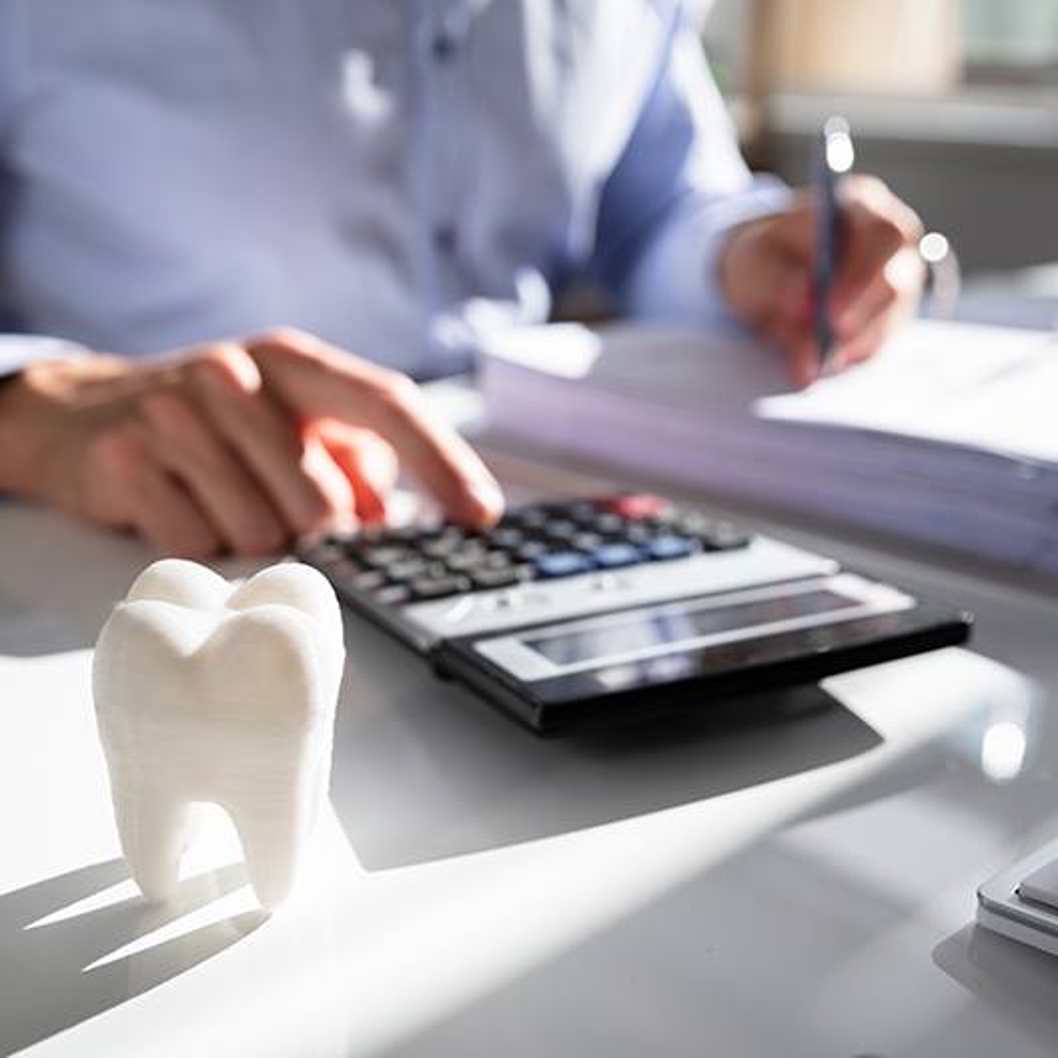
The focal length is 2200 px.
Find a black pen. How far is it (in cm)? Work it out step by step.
Position in the image: (828, 227)
Edges: (820, 373), (832, 119)
Apparent size = sqrt((832 - 820)**2 + (373 - 119)**2) = 254 px
Real size ~ 10.1 cm
Depth = focal length * real size / apparent size = 2200 * 10.1 / 254 = 87.5 cm
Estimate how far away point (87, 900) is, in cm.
48.8
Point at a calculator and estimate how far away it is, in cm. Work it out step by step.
Position in the image: (624, 608)
Edges: (299, 554), (966, 632)
Apparent size = sqrt((966 - 299)**2 + (632 - 554)**2) = 672 px
Real size ~ 18.9 cm
Depth = focal length * real size / apparent size = 2200 * 18.9 / 672 = 61.9 cm
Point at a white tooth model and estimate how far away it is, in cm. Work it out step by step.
Position in the image: (217, 716)
Edges: (165, 896), (229, 584)
Apparent size = sqrt((229 - 165)**2 + (896 - 584)**2) = 318 px
Real size ~ 6.8 cm
Depth = focal length * real size / apparent size = 2200 * 6.8 / 318 = 47.0 cm
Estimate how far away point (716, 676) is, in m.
0.565
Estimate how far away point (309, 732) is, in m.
0.466
